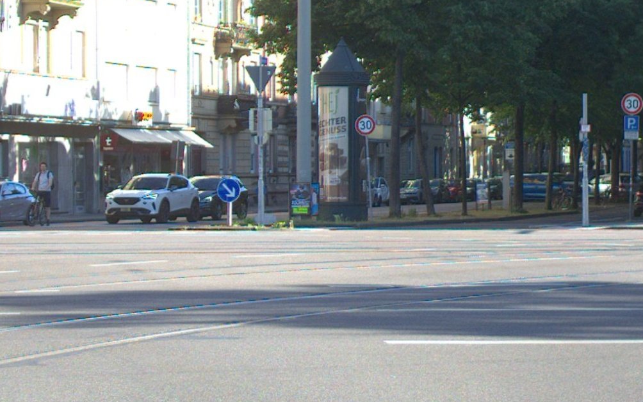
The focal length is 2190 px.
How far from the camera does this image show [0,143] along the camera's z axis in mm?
76720

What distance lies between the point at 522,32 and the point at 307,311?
165 ft

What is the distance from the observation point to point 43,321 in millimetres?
18716

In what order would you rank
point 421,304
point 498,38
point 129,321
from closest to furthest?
point 129,321, point 421,304, point 498,38

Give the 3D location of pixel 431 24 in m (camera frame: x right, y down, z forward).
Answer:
(3.44, -5.47, 68.54)

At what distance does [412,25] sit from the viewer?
221 ft

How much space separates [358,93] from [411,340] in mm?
47988

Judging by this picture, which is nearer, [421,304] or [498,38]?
[421,304]

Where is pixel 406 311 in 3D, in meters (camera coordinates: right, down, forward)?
(0.78, 1.01, 20.17)

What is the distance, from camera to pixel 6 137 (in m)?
77.2

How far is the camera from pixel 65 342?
16706mm

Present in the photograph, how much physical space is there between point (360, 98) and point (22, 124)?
1802 cm

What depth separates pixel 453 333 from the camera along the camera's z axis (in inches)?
703

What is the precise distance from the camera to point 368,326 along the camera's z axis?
1838 centimetres

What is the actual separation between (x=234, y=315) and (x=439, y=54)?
54.3 m

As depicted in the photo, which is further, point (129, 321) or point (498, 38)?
point (498, 38)

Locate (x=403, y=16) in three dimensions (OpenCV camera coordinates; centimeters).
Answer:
(252, -562, 6748)

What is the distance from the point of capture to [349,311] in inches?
782

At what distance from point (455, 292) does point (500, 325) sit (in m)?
4.03

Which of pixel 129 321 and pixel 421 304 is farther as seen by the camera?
pixel 421 304

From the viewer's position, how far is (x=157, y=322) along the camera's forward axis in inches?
737

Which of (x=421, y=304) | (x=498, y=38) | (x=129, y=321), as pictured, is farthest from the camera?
(x=498, y=38)

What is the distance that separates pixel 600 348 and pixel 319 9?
45.4 meters
